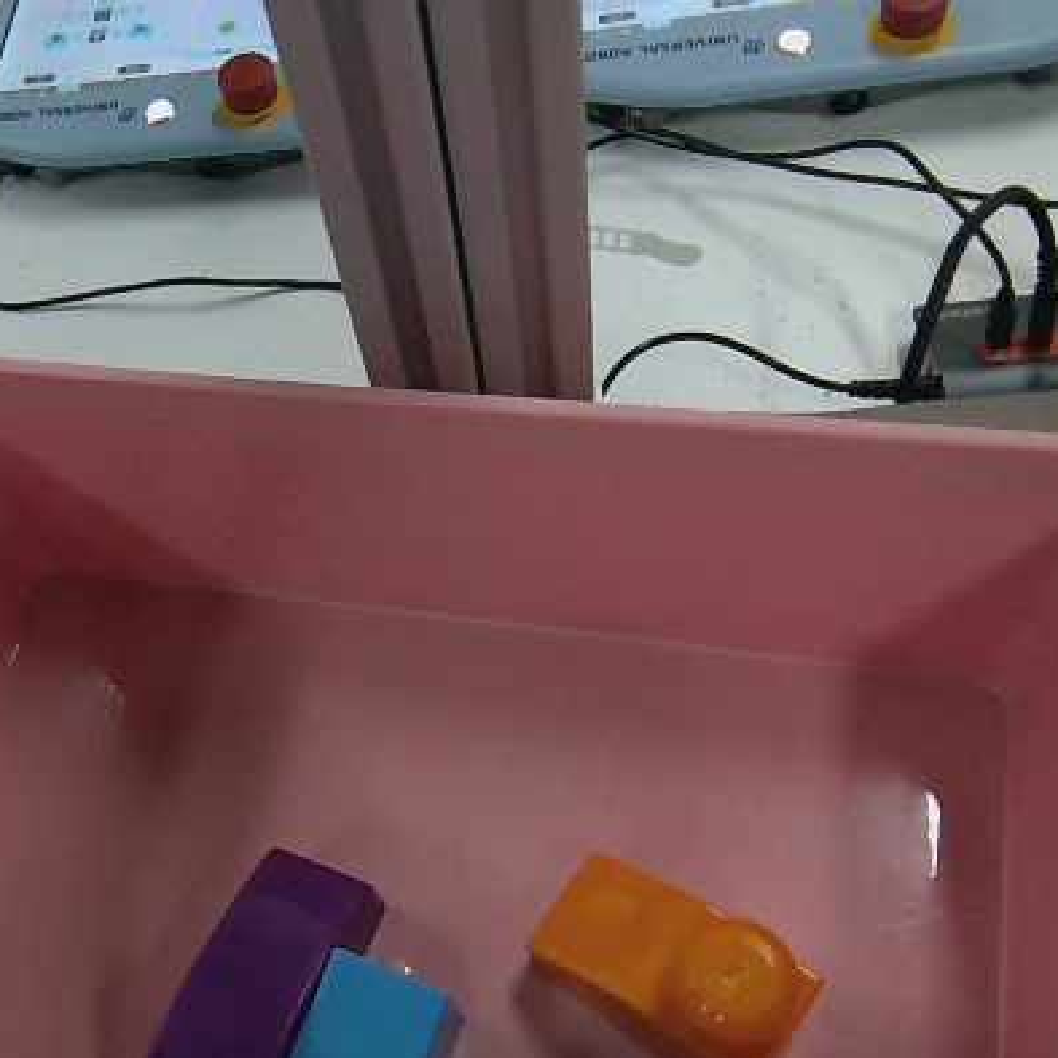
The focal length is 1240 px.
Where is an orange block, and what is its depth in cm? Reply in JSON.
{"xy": [688, 978], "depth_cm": 27.1}
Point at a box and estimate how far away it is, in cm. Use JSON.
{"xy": [89, 637], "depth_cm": 40.3}
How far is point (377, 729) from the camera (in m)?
0.370
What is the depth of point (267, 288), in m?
0.612
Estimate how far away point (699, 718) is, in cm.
35.3
